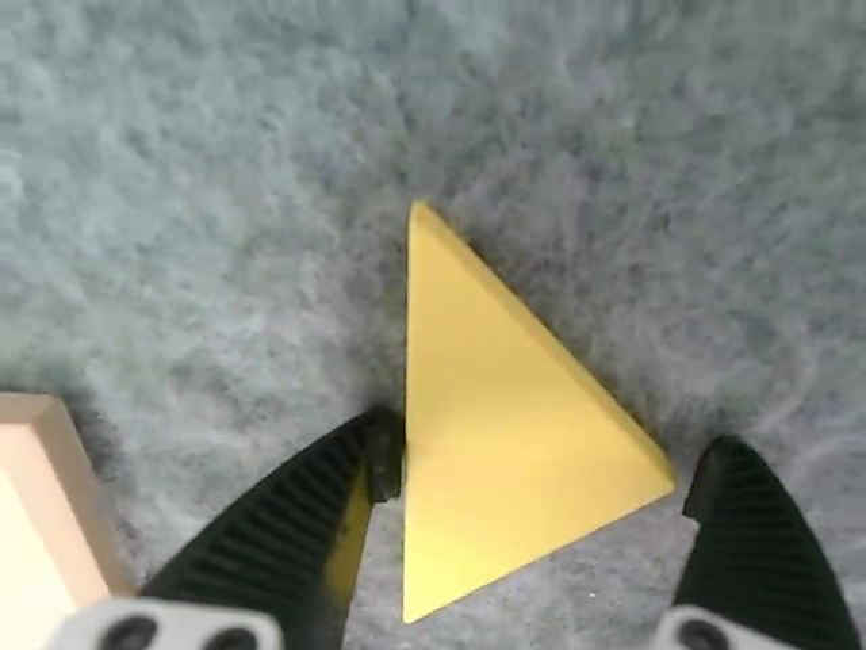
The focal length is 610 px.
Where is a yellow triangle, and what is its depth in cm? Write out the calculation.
Location: (528, 459)
Opposite edges: (406, 412), (628, 415)
Span in the image = sqrt((628 - 406)**2 + (415 - 412)**2) = 222 px
Real span ~ 4.0 cm
Distance from the camera = focal length * real span / span in the image = 610 * 4.0 / 222 = 11.0 cm
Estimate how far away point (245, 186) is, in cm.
9.4
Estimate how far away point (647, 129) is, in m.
0.087
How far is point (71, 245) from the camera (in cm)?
10.0
